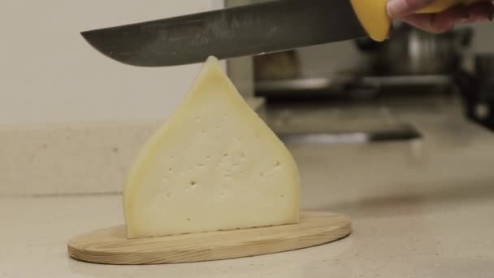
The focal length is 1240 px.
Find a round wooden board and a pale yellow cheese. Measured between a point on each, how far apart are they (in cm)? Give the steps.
Round wooden board: pixel (207, 241), depth ~ 100.5 cm
Pale yellow cheese: pixel (211, 168), depth ~ 103.2 cm
Offset in the image plane ~ 5.9 cm
Depth offset = 103.2 - 100.5 = 2.7 cm
Total distance = sqrt(offset in the image plane**2 + depth offset**2) = sqrt(5.9**2 + 2.7**2) = 6.5 cm
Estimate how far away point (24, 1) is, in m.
1.322
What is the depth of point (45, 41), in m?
1.320
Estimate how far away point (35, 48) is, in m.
1.321
